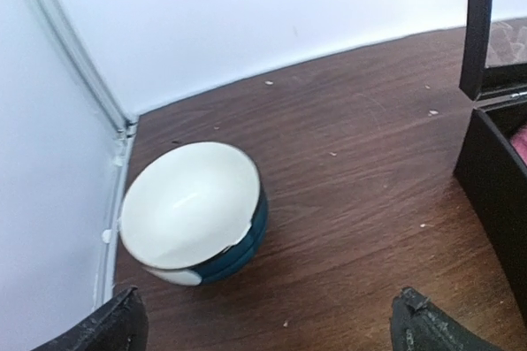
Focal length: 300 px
1. In the left-right direction, how far is the black case at column 502, row 190 from the fingers? No need to be exact.
161 millimeters right
2. Does the TCP fall short of the black case at column 502, row 190 after 44 millimeters along its heading? Answer yes or no.
yes
